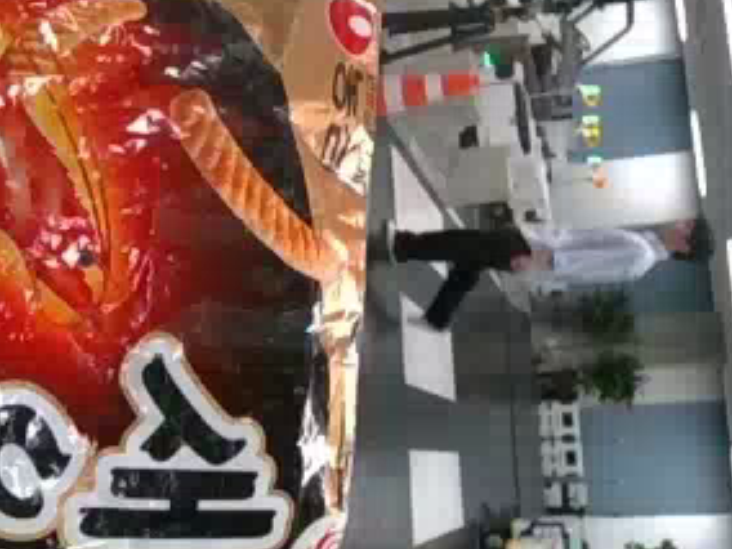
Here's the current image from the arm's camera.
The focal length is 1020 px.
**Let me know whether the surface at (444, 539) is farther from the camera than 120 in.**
yep

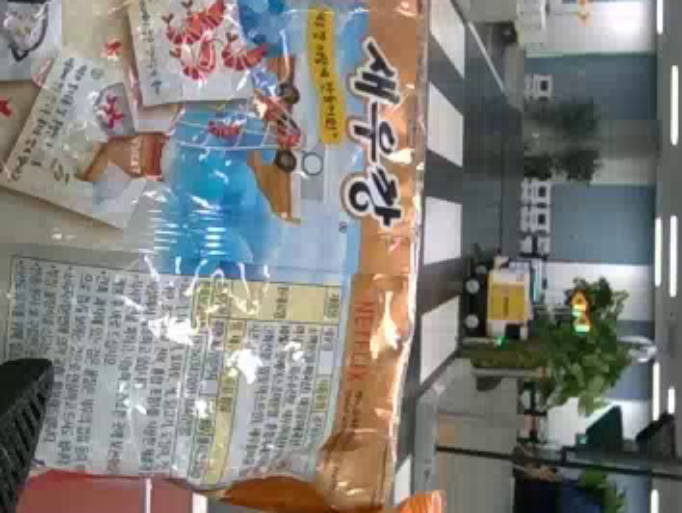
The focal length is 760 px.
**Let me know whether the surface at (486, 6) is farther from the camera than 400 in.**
nope

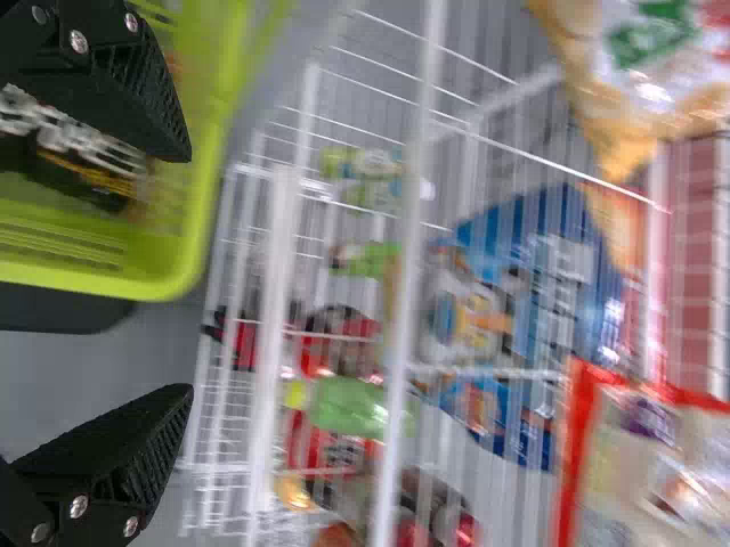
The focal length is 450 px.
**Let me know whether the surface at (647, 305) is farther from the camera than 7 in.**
yep

